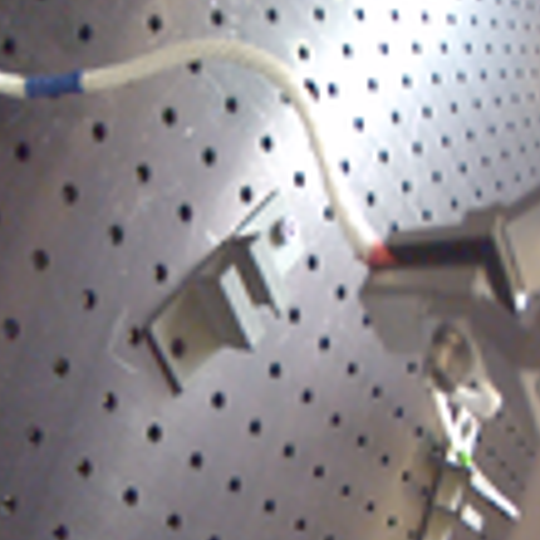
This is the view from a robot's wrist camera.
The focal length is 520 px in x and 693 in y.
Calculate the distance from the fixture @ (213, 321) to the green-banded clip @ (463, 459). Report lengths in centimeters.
approx. 21.7 centimeters
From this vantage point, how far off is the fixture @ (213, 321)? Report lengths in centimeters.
approx. 23.8 centimeters
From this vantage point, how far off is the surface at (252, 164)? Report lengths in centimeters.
approx. 25.8 centimeters
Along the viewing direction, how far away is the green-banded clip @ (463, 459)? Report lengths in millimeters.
approx. 348 millimeters
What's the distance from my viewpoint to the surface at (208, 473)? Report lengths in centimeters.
approx. 24.2 centimeters
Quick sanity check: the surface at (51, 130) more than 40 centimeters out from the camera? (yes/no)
no
